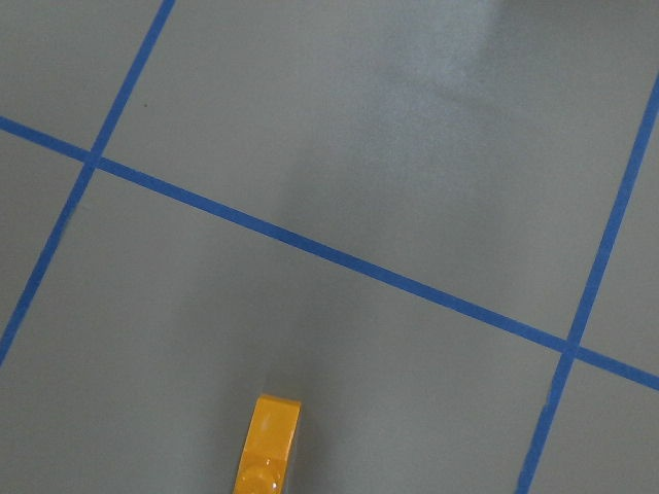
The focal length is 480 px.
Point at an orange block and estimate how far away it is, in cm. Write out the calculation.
Pixel: (269, 443)
Edge pixels: (245, 442), (289, 452)
Size in the image = sqrt((289 - 245)^2 + (452 - 442)^2) = 45 px
Real size ≈ 3.1 cm
Distance from the camera = focal length * real size / size in the image = 480 * 3.1 / 45 = 33.1 cm
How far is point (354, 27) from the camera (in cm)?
39.1
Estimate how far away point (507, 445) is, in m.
0.35
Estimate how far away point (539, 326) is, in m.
0.36
